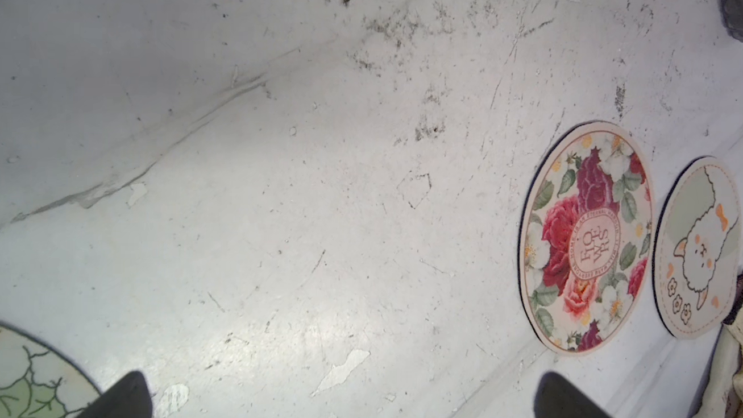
[INFO] the rose-print coaster at (586, 230) depth along approach from the gripper tips (metres): 0.20
[INFO] lateral correction for the rose-print coaster at (586, 230): right
